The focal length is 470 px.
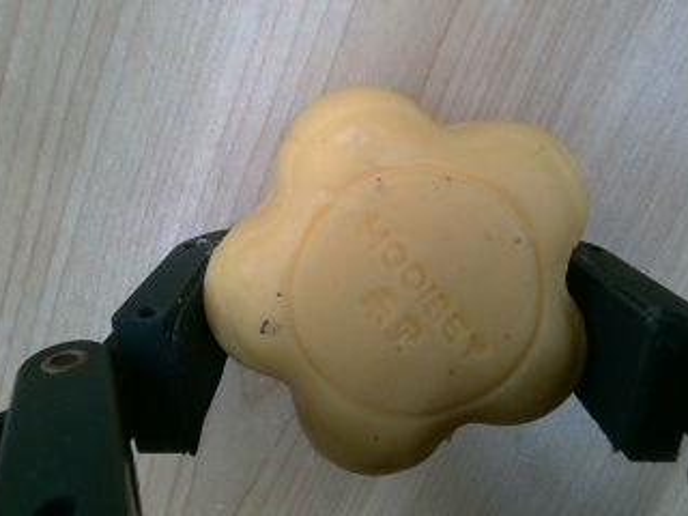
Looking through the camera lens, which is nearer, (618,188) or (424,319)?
(424,319)

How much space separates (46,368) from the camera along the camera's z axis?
0.064 meters

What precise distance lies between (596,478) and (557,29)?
0.104 metres

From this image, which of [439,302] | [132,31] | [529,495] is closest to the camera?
[439,302]

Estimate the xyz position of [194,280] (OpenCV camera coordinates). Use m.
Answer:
(-0.025, 0.004, 0.076)

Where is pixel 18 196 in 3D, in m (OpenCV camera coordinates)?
(-0.073, -0.014, 0.103)

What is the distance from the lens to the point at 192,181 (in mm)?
102

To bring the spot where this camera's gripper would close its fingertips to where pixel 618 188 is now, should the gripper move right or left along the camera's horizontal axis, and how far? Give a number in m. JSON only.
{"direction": "right", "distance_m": 0.051}

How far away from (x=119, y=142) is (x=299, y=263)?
0.062 meters

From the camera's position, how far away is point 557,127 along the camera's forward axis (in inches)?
3.85

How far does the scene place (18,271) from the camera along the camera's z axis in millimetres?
107

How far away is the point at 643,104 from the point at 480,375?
0.072 m

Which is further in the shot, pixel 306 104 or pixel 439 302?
pixel 306 104

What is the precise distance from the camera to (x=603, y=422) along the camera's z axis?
75mm

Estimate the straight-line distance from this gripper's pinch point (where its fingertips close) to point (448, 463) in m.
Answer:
0.046

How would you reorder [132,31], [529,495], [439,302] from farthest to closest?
[529,495], [132,31], [439,302]

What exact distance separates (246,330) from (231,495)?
0.238ft

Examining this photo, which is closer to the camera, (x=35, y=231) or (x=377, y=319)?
(x=377, y=319)

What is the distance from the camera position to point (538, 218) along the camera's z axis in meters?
0.066

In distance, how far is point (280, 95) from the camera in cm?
9.8

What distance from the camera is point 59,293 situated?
0.355 feet

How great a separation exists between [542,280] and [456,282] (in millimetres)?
13

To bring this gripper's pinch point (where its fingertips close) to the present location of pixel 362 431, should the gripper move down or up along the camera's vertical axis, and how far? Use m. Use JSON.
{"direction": "down", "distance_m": 0.017}

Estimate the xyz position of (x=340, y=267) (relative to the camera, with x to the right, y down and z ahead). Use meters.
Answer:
(0.000, 0.001, 0.063)

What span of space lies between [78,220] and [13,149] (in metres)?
0.020

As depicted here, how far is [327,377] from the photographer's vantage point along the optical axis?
6.5 cm

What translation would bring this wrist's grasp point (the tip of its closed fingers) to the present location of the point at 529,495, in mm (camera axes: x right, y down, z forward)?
(38, 52, 3)
